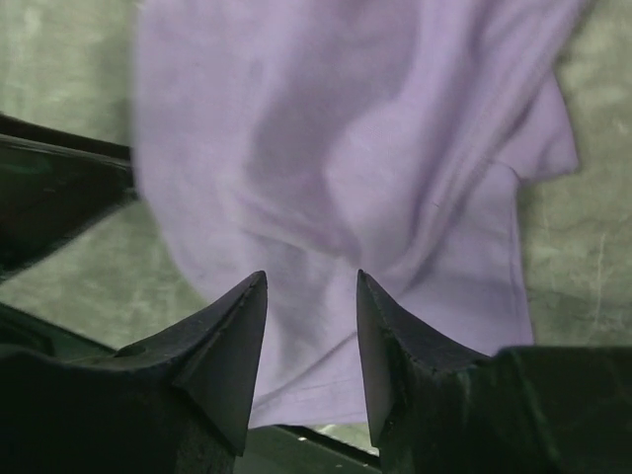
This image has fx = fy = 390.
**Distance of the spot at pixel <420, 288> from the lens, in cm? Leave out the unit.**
18.4

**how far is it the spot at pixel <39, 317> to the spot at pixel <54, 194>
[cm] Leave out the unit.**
27.6

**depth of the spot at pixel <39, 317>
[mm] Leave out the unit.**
384

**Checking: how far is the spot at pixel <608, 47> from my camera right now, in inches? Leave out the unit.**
5.3

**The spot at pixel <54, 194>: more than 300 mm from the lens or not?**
nope

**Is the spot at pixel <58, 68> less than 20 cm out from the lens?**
nope

